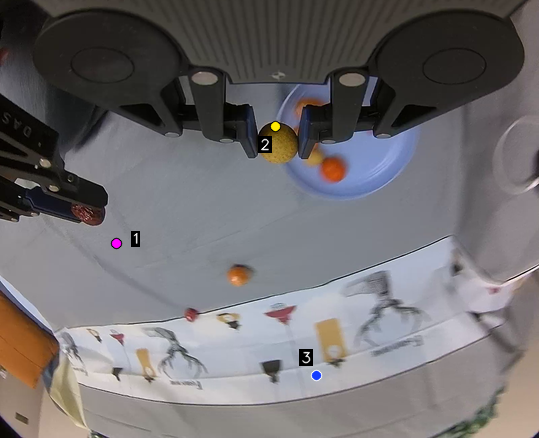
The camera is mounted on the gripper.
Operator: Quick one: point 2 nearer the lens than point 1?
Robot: yes
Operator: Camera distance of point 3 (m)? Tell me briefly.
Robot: Close to 0.527 metres.
